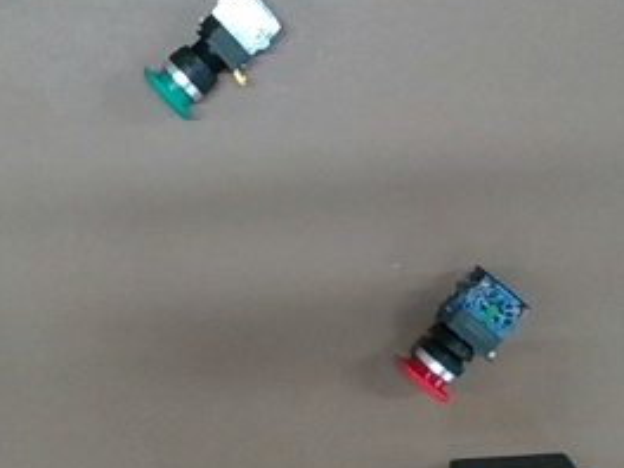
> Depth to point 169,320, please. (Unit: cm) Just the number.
55.7
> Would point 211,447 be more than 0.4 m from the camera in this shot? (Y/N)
Y
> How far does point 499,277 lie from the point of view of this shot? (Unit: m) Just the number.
0.563
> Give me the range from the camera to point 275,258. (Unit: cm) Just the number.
55.3
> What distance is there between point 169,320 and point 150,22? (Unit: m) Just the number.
0.179
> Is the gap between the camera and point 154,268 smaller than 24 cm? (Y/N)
N
